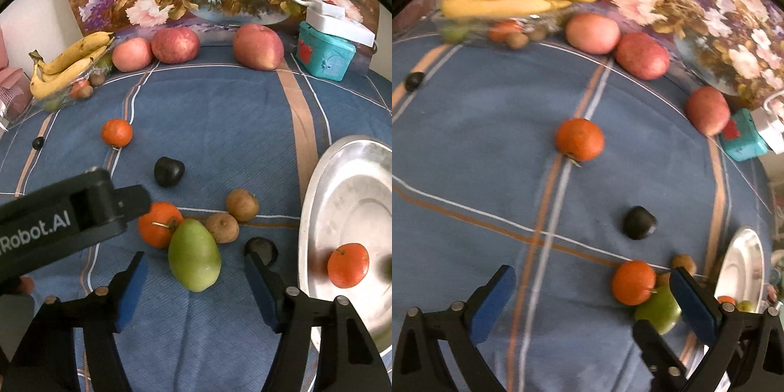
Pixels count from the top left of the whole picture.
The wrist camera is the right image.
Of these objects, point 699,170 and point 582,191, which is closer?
point 582,191

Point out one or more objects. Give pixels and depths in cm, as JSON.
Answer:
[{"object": "green fruit", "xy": [659, 309], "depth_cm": 11.7}]

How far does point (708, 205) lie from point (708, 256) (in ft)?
0.222

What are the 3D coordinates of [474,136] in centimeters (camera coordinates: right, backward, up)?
(-9.4, -12.8, 5.1)

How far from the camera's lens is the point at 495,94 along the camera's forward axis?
14.2 centimetres

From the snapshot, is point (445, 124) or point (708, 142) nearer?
point (445, 124)

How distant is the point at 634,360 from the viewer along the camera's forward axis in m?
0.128

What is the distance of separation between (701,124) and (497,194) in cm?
28.3

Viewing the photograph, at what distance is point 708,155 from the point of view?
23.6 centimetres

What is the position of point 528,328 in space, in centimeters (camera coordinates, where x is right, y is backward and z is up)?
(-4.6, -10.8, -9.8)

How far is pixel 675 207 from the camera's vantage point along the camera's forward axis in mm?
185

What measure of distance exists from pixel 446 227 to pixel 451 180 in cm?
3.6

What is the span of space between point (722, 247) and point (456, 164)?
327mm

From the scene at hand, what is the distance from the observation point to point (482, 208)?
12.0 centimetres

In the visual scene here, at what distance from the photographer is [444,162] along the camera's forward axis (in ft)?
0.375

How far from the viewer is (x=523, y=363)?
3.77 inches

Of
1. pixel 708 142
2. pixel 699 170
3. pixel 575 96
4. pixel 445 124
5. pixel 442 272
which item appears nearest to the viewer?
pixel 442 272

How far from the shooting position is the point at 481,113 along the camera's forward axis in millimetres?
134
